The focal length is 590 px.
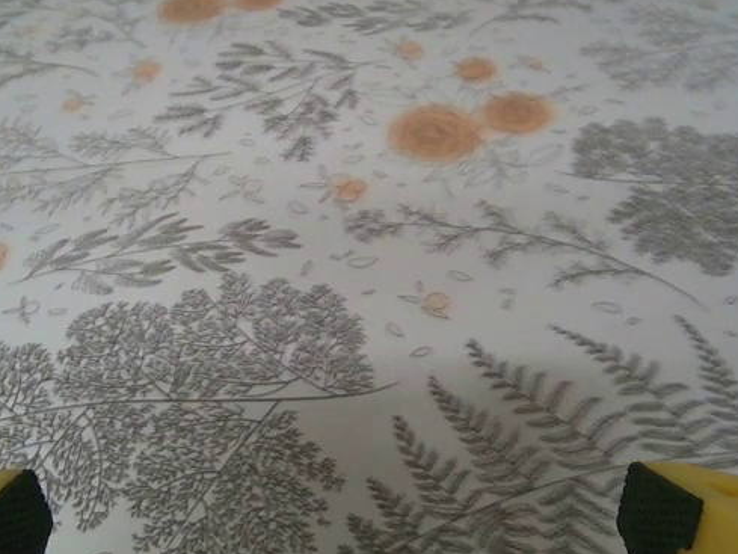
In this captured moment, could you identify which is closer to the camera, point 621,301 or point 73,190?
point 621,301

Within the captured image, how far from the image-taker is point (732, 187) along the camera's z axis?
9.75 inches

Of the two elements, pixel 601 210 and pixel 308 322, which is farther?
pixel 601 210

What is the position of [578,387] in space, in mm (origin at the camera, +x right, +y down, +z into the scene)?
(66, 35, 192)

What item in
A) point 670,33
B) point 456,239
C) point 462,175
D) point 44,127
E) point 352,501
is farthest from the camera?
point 670,33

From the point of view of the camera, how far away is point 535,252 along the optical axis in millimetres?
226

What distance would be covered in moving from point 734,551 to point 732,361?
14.5cm

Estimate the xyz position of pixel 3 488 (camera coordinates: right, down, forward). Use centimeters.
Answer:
(-5.1, 3.0, 7.9)

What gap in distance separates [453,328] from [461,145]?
0.318 feet

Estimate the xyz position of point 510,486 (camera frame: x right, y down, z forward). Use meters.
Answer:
(0.041, 0.060, 0.173)

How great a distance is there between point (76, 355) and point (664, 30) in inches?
12.95

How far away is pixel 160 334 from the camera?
0.666 ft

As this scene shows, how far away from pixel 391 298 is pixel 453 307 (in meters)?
0.022

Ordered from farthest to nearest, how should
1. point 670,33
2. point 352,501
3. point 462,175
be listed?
point 670,33 > point 462,175 > point 352,501

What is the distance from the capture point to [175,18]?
336 millimetres

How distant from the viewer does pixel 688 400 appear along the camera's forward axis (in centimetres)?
18.9

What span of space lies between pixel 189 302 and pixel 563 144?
17.4 cm

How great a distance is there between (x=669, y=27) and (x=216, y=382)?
0.300 metres

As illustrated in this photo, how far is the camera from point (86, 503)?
16.7cm

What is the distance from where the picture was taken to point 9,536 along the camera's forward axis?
8.0 cm

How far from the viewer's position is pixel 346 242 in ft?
0.752

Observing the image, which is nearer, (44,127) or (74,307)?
(74,307)

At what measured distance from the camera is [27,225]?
23.5 centimetres
